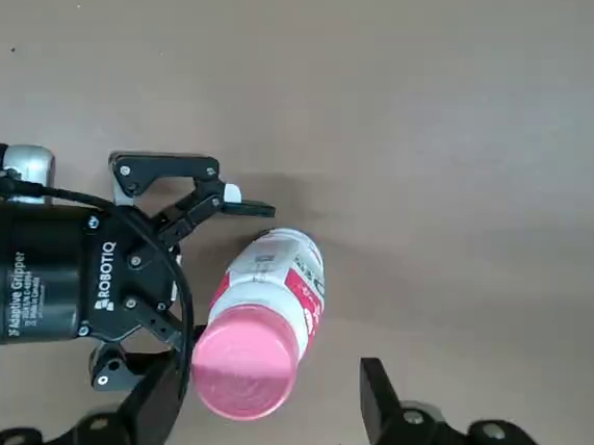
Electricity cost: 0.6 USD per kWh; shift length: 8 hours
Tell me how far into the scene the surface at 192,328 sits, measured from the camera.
19.5 cm.
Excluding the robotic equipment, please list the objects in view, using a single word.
Bottle
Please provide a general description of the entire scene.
A white bottle with a pink cap and a pink and white label rests on a plain greyish-beige surface. A black robotic gripper marked "ROBOTIQ" extends from the left beside the bottle, and further black mechanical parts are visible along the bottom edge.
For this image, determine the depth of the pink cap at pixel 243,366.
14.5 cm.
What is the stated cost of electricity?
0.6 USD per kWh
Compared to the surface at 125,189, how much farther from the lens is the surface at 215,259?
14.9 cm.
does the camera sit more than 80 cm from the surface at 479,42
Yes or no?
No.
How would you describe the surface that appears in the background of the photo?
A plain greyish-beige surface
